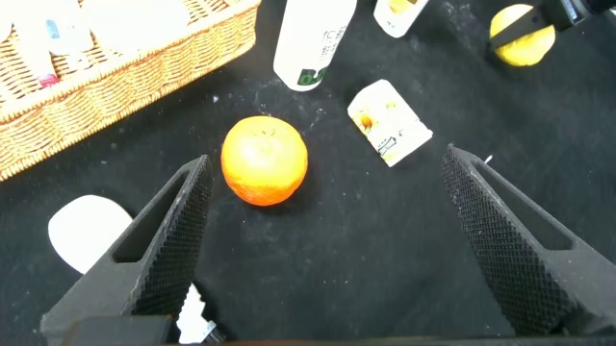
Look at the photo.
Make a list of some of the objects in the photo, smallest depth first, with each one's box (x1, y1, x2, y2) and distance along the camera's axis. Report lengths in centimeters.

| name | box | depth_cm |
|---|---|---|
| white computer mouse | [48, 195, 133, 274] | 21.9 |
| wicker basket | [0, 0, 260, 181] | 22.6 |
| orange fruit | [221, 116, 308, 206] | 23.2 |
| white tube | [14, 11, 59, 87] | 26.7 |
| white bottle | [273, 0, 357, 91] | 27.0 |
| white yellow container | [347, 80, 433, 167] | 30.6 |

